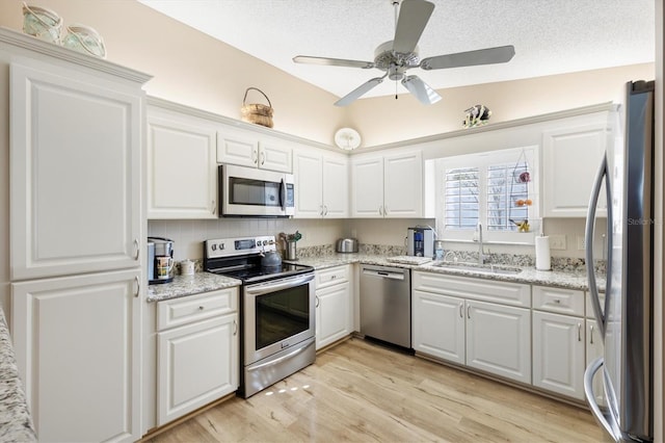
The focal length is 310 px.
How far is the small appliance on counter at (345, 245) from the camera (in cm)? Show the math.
Opposite edges: (335, 245), (358, 245)
Physical span ~ 29.4 cm
Span in pixels = 358 - 335 = 23 px
Distance = focal length * physical span / span in pixels = 310 * 29.4 / 23 = 396.3 cm
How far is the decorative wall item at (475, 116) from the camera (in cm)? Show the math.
Opposite edges: (463, 116), (491, 116)
Physical span ~ 26.2 cm
Span in pixels = 491 - 463 = 28 px
Distance = focal length * physical span / span in pixels = 310 * 26.2 / 28 = 290.1 cm
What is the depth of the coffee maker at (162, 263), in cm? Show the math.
Opposite edges: (160, 237), (161, 283)
Physical span ~ 32.0 cm
Span in pixels = sqrt((161 - 160)**2 + (283 - 237)**2) = 46 px
Distance = focal length * physical span / span in pixels = 310 * 32.0 / 46 = 215.7 cm
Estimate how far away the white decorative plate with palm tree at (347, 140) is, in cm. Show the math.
Opposite edges: (333, 139), (361, 139)
Physical span ~ 36.4 cm
Span in pixels = 361 - 333 = 28 px
Distance = focal length * physical span / span in pixels = 310 * 36.4 / 28 = 403.0 cm
